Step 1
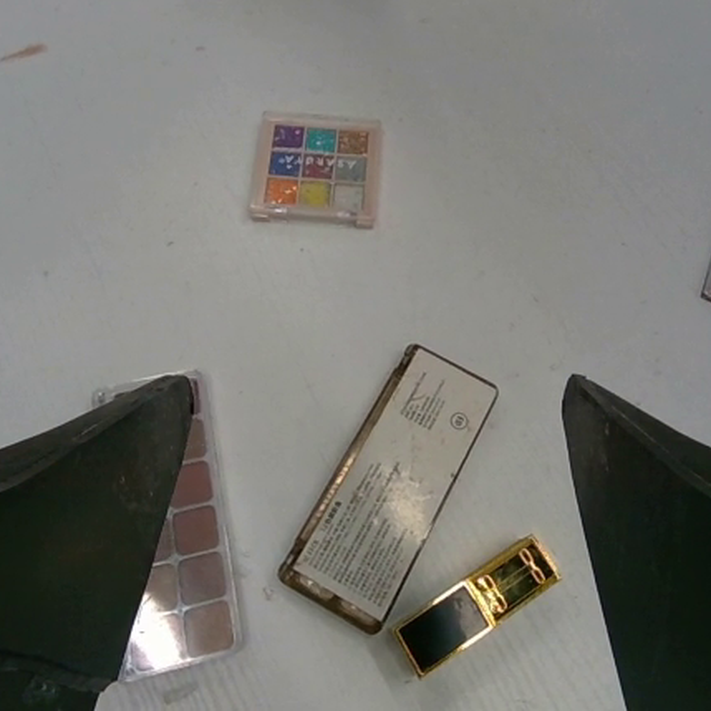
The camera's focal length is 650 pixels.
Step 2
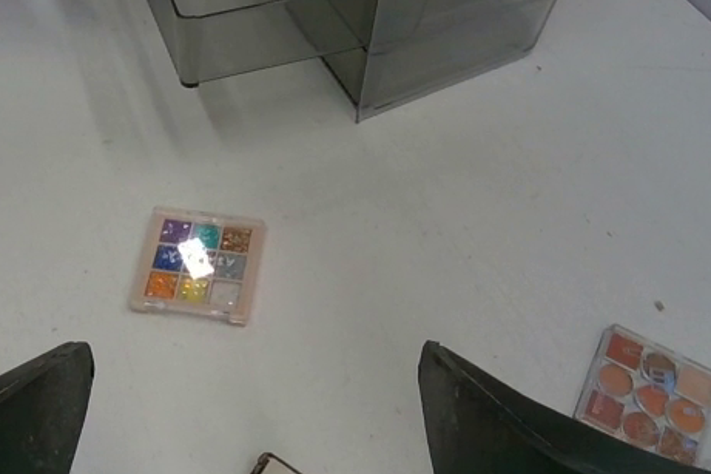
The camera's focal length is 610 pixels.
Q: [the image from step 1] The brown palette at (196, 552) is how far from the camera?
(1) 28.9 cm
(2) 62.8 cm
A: 1
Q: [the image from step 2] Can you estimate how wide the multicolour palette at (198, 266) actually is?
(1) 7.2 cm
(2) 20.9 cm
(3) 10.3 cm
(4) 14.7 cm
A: 1
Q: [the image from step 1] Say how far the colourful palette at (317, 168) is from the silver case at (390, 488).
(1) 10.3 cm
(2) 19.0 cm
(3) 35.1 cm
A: 2
